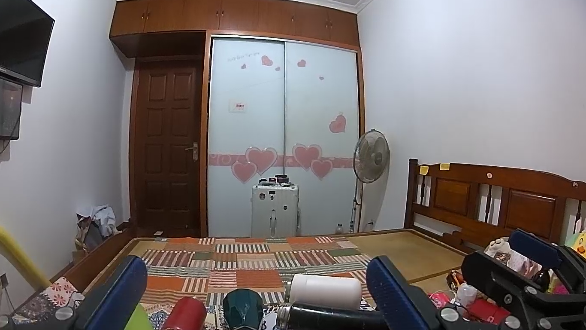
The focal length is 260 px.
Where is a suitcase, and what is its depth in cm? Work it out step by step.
Position in the image: (276, 210)
Endpoints: (252, 210), (298, 210)
Apparent span = 298 - 252 = 46 px
Real span ~ 36.2 cm
Depth = focal length * real span / apparent span = 260 * 36.2 / 46 = 204.6 cm
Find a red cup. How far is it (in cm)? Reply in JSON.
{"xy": [182, 326], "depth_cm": 34.6}
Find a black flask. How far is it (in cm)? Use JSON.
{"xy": [336, 324], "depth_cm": 35.9}
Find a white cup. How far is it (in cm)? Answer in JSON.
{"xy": [323, 291], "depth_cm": 43.7}
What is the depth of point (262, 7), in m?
2.21
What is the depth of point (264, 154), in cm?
239.3
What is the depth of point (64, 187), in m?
1.56
